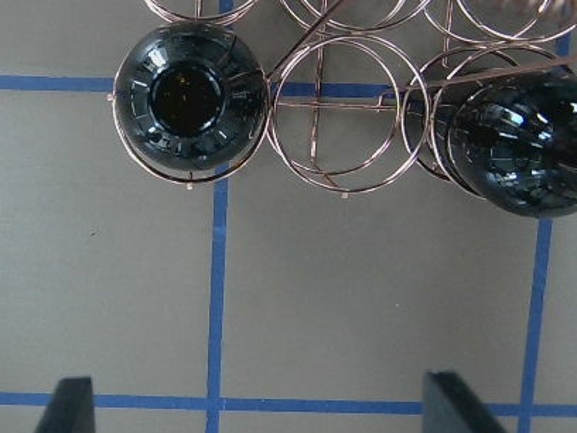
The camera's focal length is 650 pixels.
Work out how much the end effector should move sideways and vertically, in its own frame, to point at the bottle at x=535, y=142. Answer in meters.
right: 0.134 m / up: 0.053 m
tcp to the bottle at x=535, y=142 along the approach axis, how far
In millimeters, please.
135 mm
